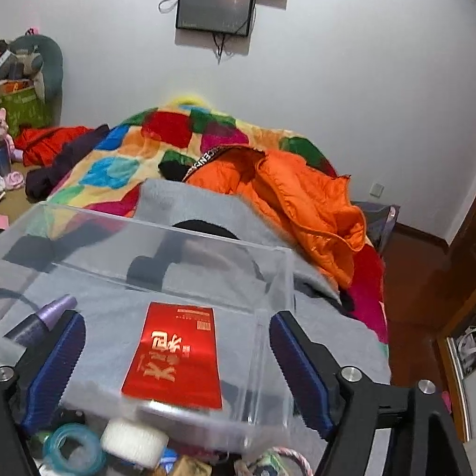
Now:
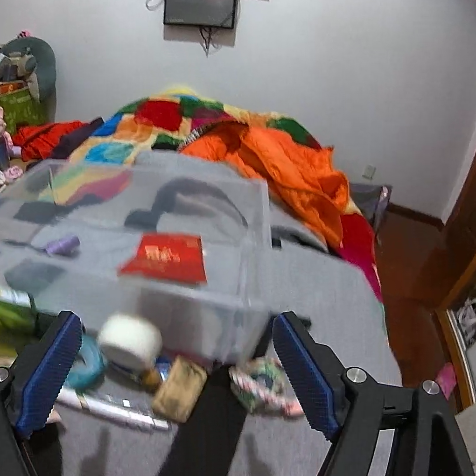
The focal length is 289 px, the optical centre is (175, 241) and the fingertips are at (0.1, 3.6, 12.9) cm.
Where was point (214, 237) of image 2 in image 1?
[227, 300]
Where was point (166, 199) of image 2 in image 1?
[174, 245]
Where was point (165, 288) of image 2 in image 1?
[175, 411]
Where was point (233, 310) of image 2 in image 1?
[244, 432]
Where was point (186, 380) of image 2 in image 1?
out of view
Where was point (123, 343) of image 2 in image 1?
[126, 454]
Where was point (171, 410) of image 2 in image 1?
out of view
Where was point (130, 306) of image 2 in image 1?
[134, 413]
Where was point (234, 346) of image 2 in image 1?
[241, 448]
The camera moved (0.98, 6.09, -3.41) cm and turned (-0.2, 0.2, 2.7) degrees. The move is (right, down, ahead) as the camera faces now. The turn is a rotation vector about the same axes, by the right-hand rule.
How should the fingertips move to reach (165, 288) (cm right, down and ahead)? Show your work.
In image 1: (175, 411)
Lens distortion: too large to triangulate
Estimated depth: about 16.4 cm
Right of the camera = (x - centre x) * depth / focal length = (165 - 175) * 16.4 / 289 = -0.6 cm
Down from the camera = (y - centre y) * depth / focal length = (288 - 241) * 16.4 / 289 = 2.7 cm
Offset = (right, down, depth) - fingertips = (-0.6, 2.7, 16.4) - (0.1, 3.6, 12.9) = (-0.7, -0.9, 3.5) cm
Between the fingers? no
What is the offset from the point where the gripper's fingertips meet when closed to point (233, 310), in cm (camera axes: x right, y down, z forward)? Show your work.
In image 1: (244, 432)
Lens distortion: too large to triangulate
Estimated depth: about 15.9 cm
Right of the camera: about 3.3 cm
Down from the camera: about 3.9 cm
Offset = (right, down, depth) - fingertips = (3.3, 3.9, 15.9) - (0.1, 3.6, 12.9) = (3.2, 0.3, 3.0) cm
Between the fingers? no
